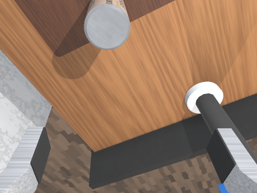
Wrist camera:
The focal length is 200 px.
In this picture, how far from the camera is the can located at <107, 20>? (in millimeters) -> About 269 millimeters
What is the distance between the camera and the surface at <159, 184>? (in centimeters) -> About 210.2 centimeters
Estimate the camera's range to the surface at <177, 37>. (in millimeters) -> About 424 millimeters
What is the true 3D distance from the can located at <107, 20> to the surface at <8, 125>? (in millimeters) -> About 633 millimeters
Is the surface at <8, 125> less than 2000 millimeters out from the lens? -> Yes
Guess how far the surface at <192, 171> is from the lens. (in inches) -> About 78.8 inches
